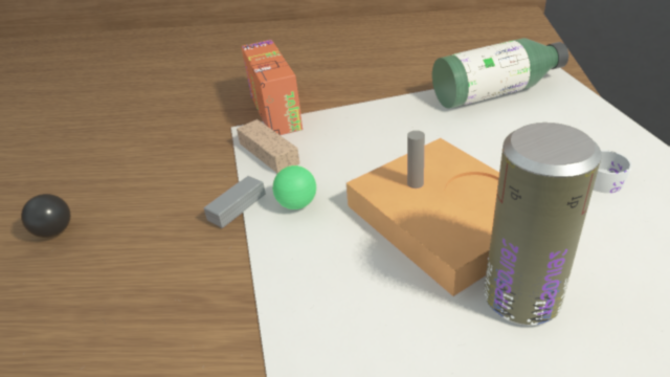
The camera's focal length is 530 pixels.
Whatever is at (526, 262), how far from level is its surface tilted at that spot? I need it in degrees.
90°.
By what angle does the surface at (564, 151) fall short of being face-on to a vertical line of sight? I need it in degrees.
0°.
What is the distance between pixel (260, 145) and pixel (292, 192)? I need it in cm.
10.0 centimetres.
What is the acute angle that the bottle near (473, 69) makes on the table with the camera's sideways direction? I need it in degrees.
19°.
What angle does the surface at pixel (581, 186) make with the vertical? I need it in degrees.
0°.
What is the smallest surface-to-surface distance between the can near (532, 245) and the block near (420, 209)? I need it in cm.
0.5 centimetres.
